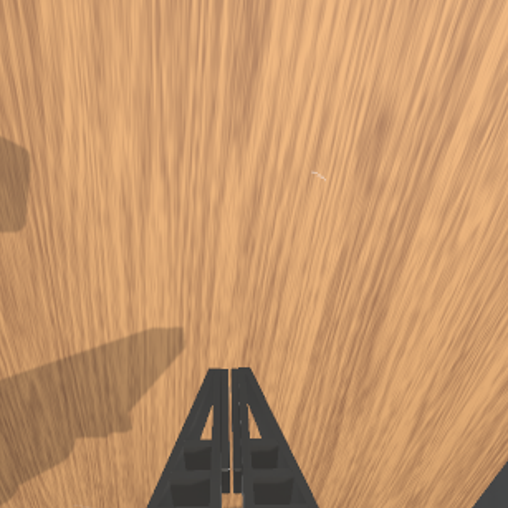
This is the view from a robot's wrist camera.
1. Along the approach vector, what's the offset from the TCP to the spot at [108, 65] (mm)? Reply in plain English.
The spot at [108, 65] is 45 millimeters ahead.
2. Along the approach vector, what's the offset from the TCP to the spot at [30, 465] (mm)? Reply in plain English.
The spot at [30, 465] is 41 millimeters ahead.
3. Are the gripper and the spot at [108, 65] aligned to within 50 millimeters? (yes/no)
no
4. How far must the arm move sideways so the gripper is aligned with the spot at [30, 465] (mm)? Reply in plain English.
Best guess: 110 millimeters left.
